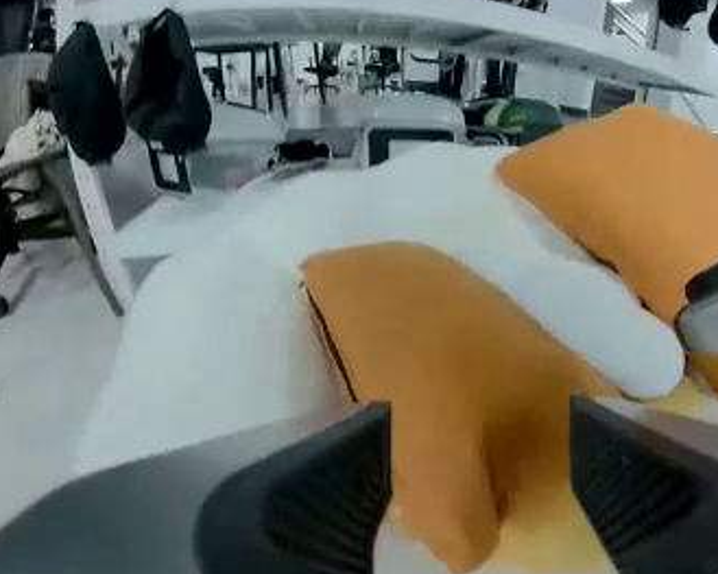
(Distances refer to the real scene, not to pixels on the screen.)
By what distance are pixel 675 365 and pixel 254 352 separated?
0.415m

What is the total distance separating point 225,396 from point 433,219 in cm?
41.9

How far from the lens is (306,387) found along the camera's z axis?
30.6 cm

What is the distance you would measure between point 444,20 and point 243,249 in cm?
54.9

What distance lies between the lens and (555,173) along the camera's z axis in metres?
0.450

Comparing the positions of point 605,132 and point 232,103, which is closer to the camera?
point 605,132

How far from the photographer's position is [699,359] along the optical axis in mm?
227

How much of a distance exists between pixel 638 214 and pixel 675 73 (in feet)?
2.261

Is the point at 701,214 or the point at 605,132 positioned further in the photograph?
the point at 605,132

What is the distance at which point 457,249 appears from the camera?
501 mm

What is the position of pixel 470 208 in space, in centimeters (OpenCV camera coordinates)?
(19.7, -14.3, 56.5)

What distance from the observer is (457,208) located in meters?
0.568

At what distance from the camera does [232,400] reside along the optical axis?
11.16 inches

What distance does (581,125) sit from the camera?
0.454m

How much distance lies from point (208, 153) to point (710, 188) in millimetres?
1065

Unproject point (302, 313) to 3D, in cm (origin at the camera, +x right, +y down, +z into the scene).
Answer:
(-6.3, 2.9, 38.4)

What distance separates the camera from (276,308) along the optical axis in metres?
0.377

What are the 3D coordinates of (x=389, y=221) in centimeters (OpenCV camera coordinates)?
(4.8, -11.0, 55.6)

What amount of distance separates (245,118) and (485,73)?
296.0 centimetres

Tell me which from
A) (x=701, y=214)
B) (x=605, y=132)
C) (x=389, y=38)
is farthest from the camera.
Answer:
(x=389, y=38)

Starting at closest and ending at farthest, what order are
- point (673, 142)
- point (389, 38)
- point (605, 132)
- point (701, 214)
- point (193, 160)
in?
point (701, 214) < point (673, 142) < point (605, 132) < point (193, 160) < point (389, 38)

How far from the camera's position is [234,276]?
0.402m

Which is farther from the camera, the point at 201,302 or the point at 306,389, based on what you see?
the point at 201,302
